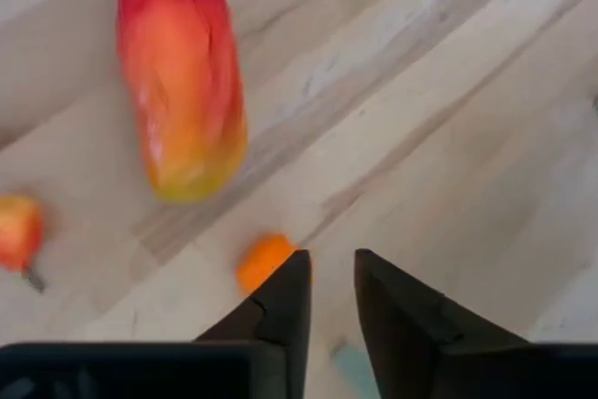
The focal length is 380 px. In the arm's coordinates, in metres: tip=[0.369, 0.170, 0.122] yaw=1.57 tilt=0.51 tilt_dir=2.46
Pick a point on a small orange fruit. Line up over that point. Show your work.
Small orange fruit: pixel (273, 249)
Going straight down, the gripper lands at: (244, 235)
Gap right in the picture ≈ 0.014 m
Gap up in the picture ≈ -0.008 m
Picture right, in the arm's axes = (cos(yaw), sin(yaw)) = (cos(1.57), sin(1.57)) = (0.001, 1.000)
Picture up, in the arm's axes = (-sin(yaw), cos(yaw)) = (-1.000, 0.001)
Move = gap right × picture right + gap up × picture up = 0.014 × (0.001, 1.000) + (-0.008) × (-1.000, 0.001) = (0.008, 0.014) m
Target = tip + move = (0.369, 0.170) + (0.008, 0.014) = (0.377, 0.184) m
Length of the move = √(0.008² + 0.014²) = 0.016 m
Lined up to begin with (within 0.02 m)? 0.016 < 0.02, so yes
